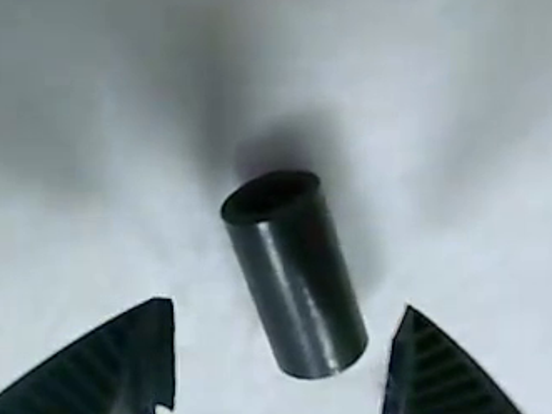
How far from the sleeve near x=294, y=274 is pixel x=229, y=107?
Just about 3.0 cm.

Range to pixel x=222, y=52?
Around 12.4 cm.

please estimate depth for the sleeve near x=294, y=274
It's roughly 12.7 cm from the lens.

Compare pixel x=95, y=111 with pixel x=276, y=369: which one is closer to the camera?
The closer one is pixel x=95, y=111.

